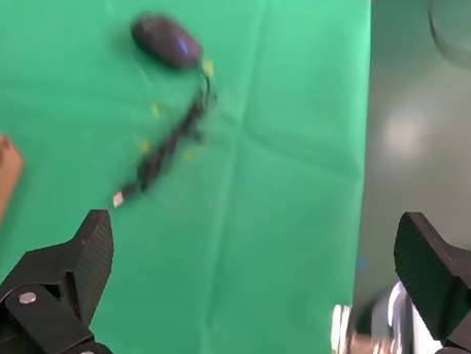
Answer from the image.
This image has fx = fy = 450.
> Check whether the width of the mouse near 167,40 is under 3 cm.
no
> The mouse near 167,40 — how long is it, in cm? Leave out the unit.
10.3
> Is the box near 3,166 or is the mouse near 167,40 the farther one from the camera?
mouse
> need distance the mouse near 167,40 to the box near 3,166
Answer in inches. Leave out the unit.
10.1
